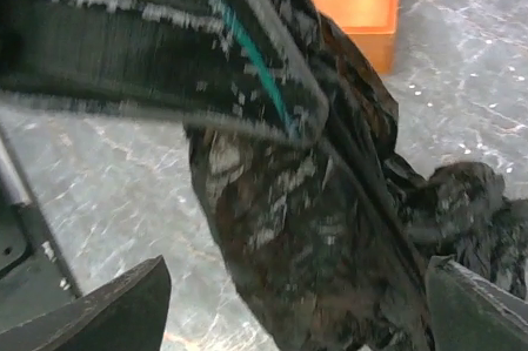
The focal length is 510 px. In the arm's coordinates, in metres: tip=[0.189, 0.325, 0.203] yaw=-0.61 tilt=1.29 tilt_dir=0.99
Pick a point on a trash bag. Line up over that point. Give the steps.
Trash bag: pixel (312, 234)
Going straight down, the gripper lands at: (296, 268)
Gap right in the image: about 0.006 m
Gap up in the image: about 0.009 m
Image right, in the arm's axes = (cos(yaw), sin(yaw)) = (cos(-0.61), sin(-0.61)) = (0.820, -0.573)
Image up, in the arm's axes = (-sin(yaw), cos(yaw)) = (0.573, 0.820)
Move = gap right * image right + gap up * image up = 0.006 * (0.820, -0.573) + 0.009 * (0.573, 0.820) = (0.010, 0.004) m
New position = tip + move = (0.189, 0.325) + (0.010, 0.004) = (0.199, 0.329) m
Distance to move = sqrt(0.010^2 + 0.004^2) = 0.011 m
Lined up to begin with (within 0.02 m)? 0.011 < 0.02, so yes
